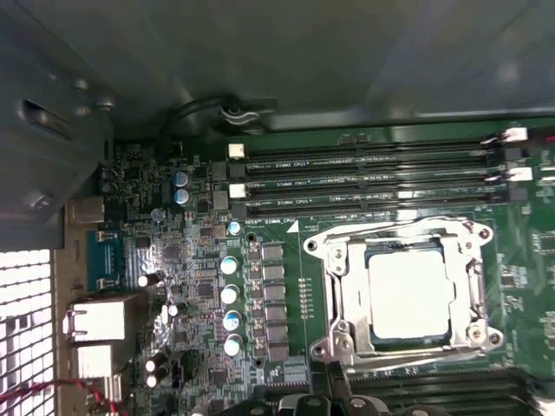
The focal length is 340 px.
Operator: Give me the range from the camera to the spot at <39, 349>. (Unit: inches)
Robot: approx. 5.4 inches
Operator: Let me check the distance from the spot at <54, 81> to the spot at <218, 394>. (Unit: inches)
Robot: approx. 6.3 inches
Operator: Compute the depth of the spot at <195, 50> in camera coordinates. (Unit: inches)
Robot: approx. 4.4 inches
